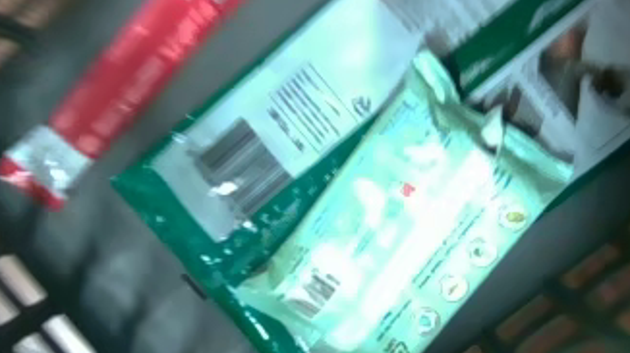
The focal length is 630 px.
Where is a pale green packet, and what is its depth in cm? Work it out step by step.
Location: (431, 201)
Opposite edges: (308, 348), (494, 117)
Apparent size = √((494 − 308)² + (348 − 117)²) = 297 px
Physical size ≈ 12.7 cm
Distance = focal length × physical size / apparent size = 630 × 12.7 / 297 = 26.9 cm
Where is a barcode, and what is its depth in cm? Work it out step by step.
Location: (246, 176)
Opposite edges: (217, 140), (269, 200)
Apparent size = √((269 − 217)² + (200 − 140)²) = 79 px
Physical size ≈ 3.6 cm
Distance = focal length × physical size / apparent size = 630 × 3.6 / 79 = 28.7 cm
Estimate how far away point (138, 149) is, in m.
0.289
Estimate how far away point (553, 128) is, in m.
0.271
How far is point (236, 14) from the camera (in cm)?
28.2
